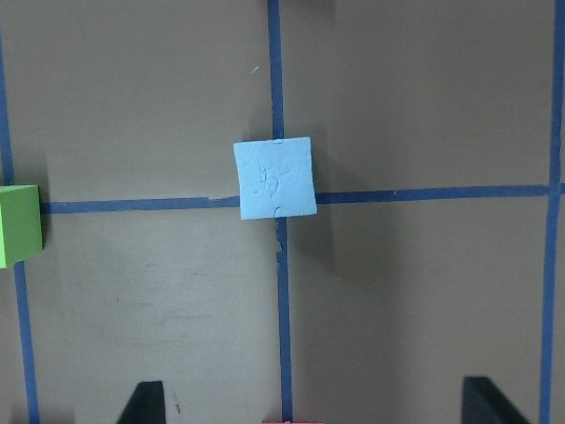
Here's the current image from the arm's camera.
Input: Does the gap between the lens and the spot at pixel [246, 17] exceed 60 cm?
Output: no
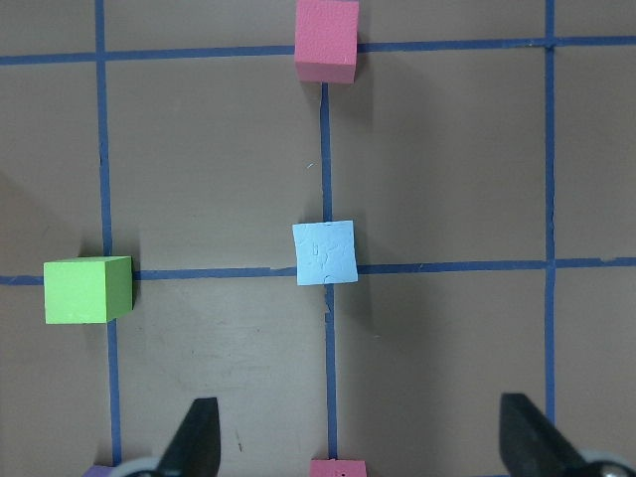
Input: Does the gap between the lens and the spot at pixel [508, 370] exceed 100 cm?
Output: no
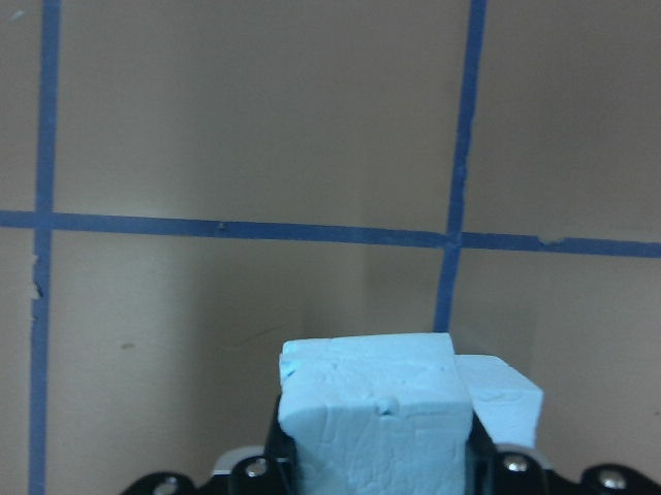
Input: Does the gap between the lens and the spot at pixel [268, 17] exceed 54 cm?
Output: no
